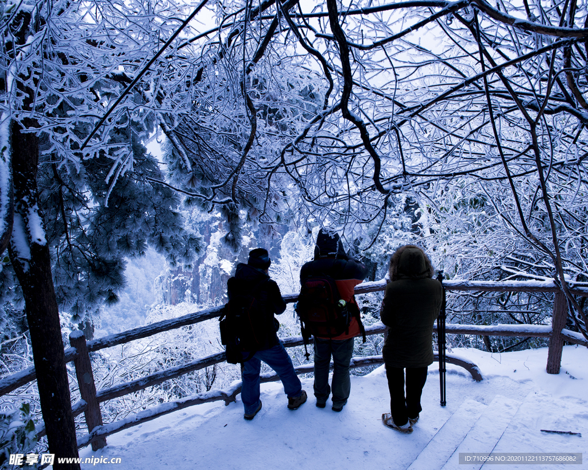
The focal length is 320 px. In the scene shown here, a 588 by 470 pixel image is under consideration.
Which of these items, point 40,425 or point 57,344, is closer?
point 57,344

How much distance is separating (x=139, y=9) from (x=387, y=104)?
161 cm

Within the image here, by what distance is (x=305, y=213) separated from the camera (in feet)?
8.42

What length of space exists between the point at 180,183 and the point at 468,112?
3578mm

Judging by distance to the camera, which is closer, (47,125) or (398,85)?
(47,125)

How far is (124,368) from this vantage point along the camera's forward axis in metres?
8.62

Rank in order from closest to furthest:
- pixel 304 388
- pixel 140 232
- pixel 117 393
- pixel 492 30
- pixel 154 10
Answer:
pixel 154 10, pixel 492 30, pixel 117 393, pixel 304 388, pixel 140 232

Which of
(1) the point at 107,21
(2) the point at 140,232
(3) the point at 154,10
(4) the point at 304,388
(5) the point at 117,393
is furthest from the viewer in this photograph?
(2) the point at 140,232

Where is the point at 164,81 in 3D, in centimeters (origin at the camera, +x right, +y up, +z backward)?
(-88, 104, -217)

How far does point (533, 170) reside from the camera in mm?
1985

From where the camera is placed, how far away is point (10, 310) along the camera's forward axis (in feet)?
23.6

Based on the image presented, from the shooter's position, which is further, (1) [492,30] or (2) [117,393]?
(2) [117,393]

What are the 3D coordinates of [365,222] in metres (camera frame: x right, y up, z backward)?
(0.52, 0.09, -2.33)

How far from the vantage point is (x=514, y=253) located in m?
5.58

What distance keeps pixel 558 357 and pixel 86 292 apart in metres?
5.42

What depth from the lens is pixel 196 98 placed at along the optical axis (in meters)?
2.17

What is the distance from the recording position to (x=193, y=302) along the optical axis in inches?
931

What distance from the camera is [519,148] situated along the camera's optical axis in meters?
2.59

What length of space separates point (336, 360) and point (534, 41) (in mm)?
2687

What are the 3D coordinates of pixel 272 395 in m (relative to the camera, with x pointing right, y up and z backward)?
(-0.22, -1.62, -3.22)

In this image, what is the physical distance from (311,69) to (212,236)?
24.8 meters

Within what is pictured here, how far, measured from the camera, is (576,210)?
4.22m

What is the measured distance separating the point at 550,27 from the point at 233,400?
3.49 m
